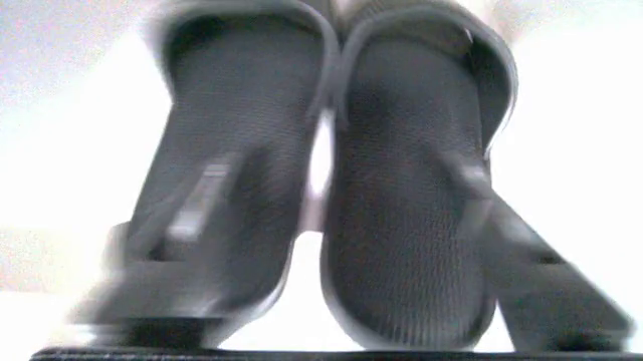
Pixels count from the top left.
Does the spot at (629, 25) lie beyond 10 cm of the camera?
yep

